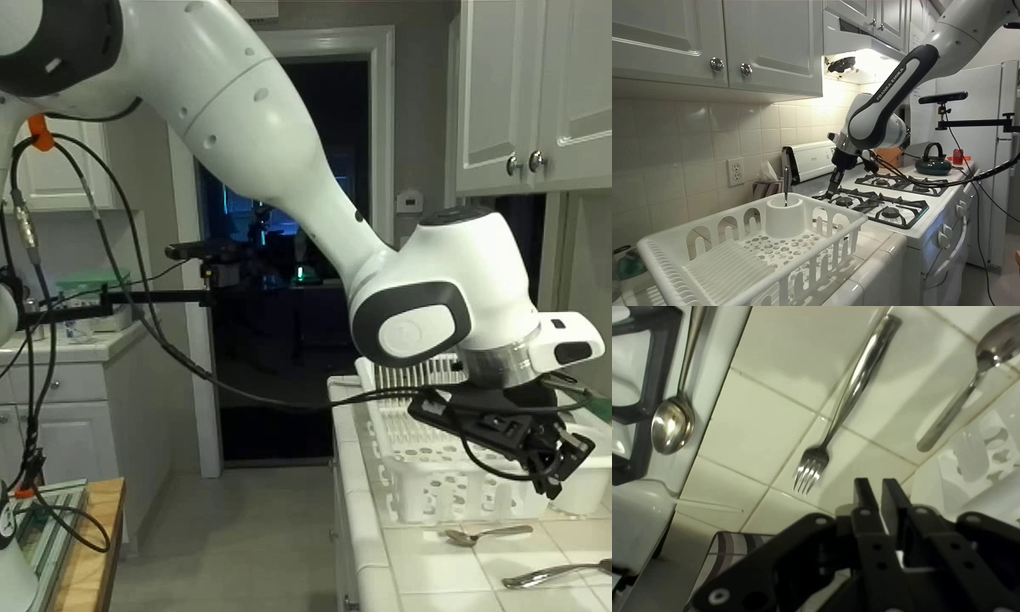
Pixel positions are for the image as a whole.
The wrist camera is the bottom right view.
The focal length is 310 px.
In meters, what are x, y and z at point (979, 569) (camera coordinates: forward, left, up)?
(0.085, -0.045, -0.031)

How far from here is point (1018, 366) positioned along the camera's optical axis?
22.3 centimetres

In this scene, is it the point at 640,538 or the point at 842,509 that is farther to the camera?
the point at 640,538

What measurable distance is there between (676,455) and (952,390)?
27.3cm

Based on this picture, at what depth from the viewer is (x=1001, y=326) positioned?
19.9 centimetres

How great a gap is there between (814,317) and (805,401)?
6.8 cm

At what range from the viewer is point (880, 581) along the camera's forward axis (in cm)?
8.0

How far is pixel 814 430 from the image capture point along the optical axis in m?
0.282

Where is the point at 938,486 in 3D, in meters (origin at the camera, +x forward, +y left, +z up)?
(0.260, -0.103, -0.023)

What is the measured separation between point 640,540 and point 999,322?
42.2 centimetres

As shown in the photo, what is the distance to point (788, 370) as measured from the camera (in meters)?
0.247

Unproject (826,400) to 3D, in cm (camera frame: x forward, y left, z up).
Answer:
(26.0, -0.9, 4.9)

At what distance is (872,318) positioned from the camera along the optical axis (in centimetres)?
21.2

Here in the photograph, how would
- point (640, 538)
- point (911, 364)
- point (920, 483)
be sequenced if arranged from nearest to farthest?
1. point (911, 364)
2. point (920, 483)
3. point (640, 538)

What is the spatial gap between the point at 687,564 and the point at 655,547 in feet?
0.322

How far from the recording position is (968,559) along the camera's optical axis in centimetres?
9.1

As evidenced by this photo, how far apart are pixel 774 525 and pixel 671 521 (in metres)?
0.142

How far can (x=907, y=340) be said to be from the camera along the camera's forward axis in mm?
218

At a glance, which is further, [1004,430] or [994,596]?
[1004,430]

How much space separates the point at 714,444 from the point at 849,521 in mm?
217

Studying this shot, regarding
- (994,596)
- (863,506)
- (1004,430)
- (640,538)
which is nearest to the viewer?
(994,596)

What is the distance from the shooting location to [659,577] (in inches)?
18.06

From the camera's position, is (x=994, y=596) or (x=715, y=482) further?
(x=715, y=482)
